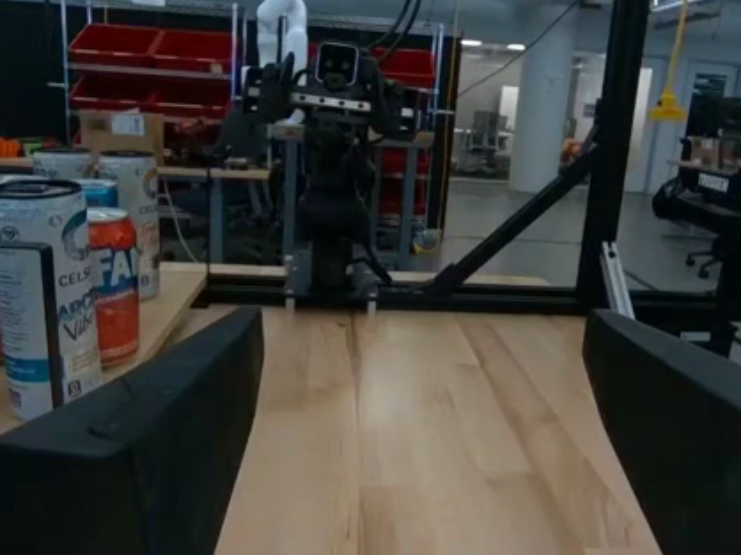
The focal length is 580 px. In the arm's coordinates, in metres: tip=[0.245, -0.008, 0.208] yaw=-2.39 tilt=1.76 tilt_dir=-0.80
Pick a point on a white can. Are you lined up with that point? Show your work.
White can: pixel (34, 208)
Spot straight below the gripper: below the image
Error right in the image: about -0.221 m
Error up in the image: about 0.232 m
Image right, in the arm's axes = (cos(yaw), sin(yaw)) = (cos(-2.39), sin(-2.39)) = (-0.731, -0.683)
Image up, in the arm's axes = (-sin(yaw), cos(yaw)) = (0.683, -0.731)
Move = error right * image right + error up * image up = -0.221 * (-0.731, -0.683) + 0.232 * (0.683, -0.731) = (0.320, -0.019) m
New position = tip + move = (0.245, -0.008) + (0.320, -0.019) = (0.565, -0.027) m
Distance to move = sqrt(0.320^2 + (-0.019)^2) = 0.321 m
Lined up (within 0.02 m)? 0.321 >= 0.02, so no
